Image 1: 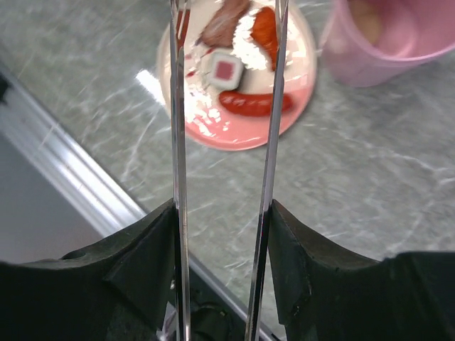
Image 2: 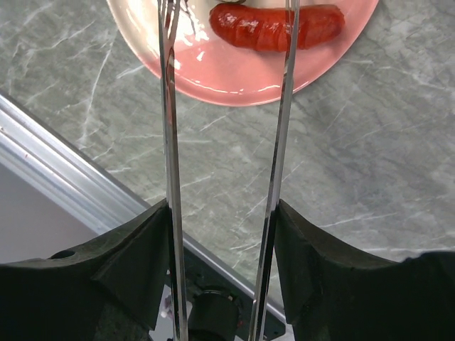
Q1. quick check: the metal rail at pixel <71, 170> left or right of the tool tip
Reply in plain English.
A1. My answer: left.

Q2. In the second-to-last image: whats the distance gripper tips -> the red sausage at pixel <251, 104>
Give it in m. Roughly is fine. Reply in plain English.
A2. Looks like 0.22 m.

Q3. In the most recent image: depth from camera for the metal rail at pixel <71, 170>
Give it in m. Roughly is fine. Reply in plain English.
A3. Somewhere near 0.33 m.

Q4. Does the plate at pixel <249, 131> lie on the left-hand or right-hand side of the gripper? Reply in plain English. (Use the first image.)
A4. From what I can see, right.

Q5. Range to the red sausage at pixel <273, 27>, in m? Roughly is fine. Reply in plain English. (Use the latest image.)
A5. 0.19 m or so.

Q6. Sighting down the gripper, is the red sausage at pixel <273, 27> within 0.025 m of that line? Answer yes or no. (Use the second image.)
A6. No

